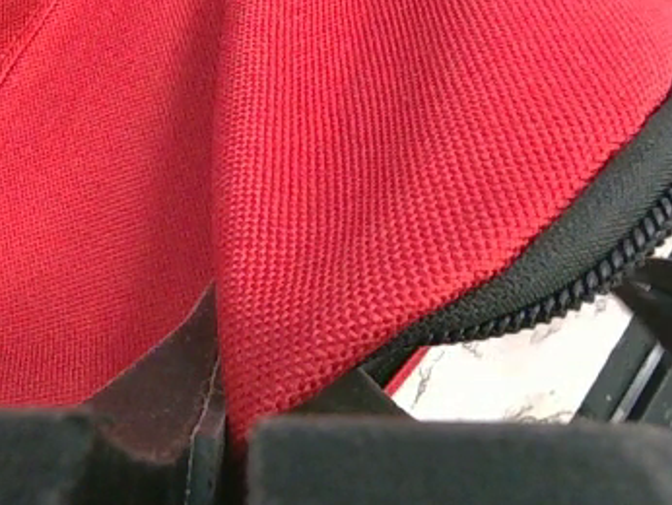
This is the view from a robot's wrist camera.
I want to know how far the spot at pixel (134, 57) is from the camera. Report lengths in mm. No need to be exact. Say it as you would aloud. two hundred twenty-eight millimetres
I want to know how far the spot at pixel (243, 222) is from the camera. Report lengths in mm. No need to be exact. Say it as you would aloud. one hundred fifteen millimetres
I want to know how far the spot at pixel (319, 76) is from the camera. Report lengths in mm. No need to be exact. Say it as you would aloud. one hundred twenty-nine millimetres
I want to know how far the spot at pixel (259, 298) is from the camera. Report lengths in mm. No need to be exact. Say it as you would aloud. one hundred six millimetres
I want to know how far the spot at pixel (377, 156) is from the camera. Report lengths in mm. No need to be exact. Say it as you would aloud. one hundred sixteen millimetres
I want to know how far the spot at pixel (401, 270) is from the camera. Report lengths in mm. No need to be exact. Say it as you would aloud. one hundred four millimetres
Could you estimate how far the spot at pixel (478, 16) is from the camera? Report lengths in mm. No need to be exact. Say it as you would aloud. one hundred twenty-three millimetres
